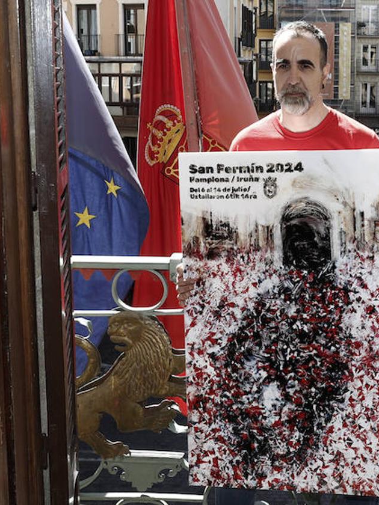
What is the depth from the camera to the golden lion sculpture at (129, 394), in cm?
235.0
